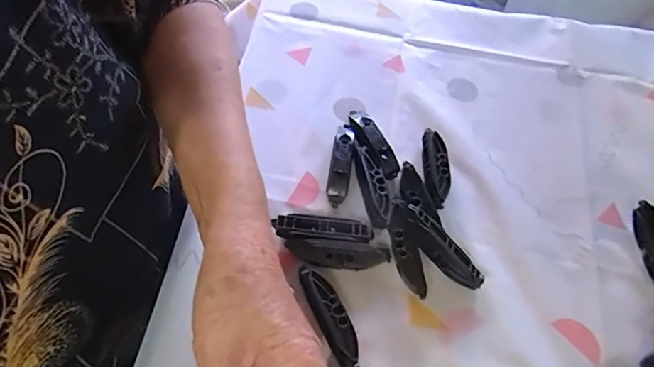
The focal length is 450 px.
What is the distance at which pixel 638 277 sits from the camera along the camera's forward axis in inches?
14.66

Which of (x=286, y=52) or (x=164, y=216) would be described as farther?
(x=286, y=52)

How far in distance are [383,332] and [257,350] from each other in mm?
137

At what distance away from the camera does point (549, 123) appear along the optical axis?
0.451 meters

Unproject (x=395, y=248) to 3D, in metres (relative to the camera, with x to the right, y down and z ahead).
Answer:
(0.055, 0.053, 0.364)

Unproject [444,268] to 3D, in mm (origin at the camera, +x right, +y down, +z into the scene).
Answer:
(94, 68, 359)

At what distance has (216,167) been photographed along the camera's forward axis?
0.276 m

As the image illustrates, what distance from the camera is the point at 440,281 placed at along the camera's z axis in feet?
1.175

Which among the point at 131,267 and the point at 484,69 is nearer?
the point at 131,267

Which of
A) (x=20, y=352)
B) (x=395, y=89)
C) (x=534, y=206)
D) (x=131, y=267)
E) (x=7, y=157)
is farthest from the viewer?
(x=395, y=89)

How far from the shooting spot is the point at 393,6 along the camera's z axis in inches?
20.81

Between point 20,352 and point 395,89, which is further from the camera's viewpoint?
point 395,89

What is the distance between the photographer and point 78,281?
0.305 meters

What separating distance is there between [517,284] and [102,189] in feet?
1.040

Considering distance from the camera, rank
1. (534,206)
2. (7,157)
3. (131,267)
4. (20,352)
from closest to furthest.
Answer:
(7,157)
(20,352)
(131,267)
(534,206)

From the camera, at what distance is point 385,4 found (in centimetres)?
53.1

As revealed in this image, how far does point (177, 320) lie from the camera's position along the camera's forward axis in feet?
1.083

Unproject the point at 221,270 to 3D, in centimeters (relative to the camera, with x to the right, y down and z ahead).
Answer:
(-5.5, 4.5, 23.6)

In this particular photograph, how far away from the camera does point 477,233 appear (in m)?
0.383

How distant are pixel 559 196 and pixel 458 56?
0.598 ft

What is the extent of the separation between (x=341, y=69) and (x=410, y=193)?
16.6 cm

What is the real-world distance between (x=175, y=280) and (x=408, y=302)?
0.182m

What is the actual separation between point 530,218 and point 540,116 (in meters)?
0.119
